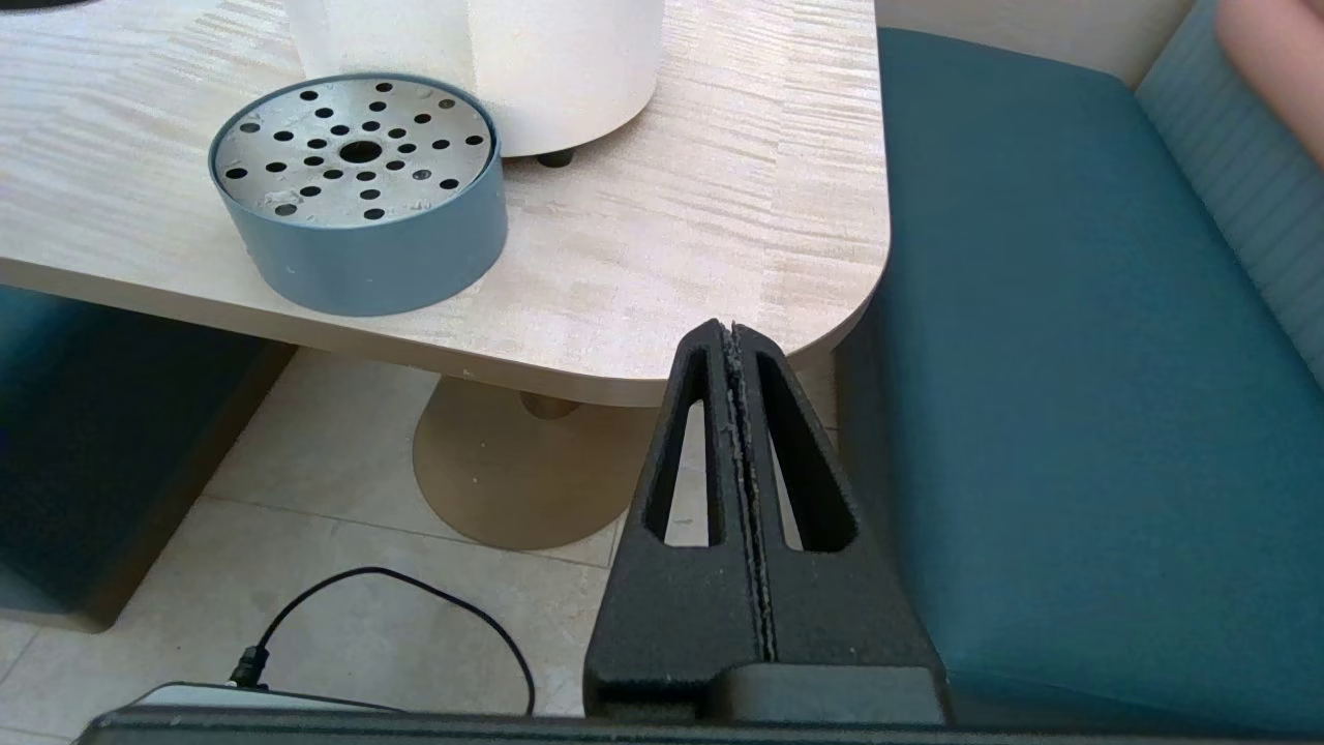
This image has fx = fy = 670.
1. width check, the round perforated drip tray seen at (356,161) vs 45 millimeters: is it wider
yes
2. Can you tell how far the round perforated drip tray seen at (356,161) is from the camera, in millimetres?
about 303 millimeters
